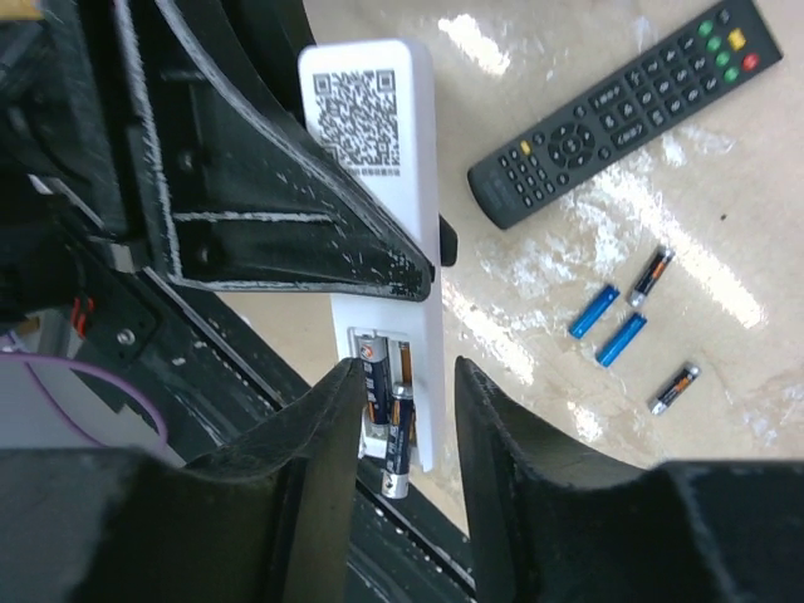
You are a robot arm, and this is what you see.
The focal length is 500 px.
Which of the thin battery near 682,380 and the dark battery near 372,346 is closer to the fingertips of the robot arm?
dark battery
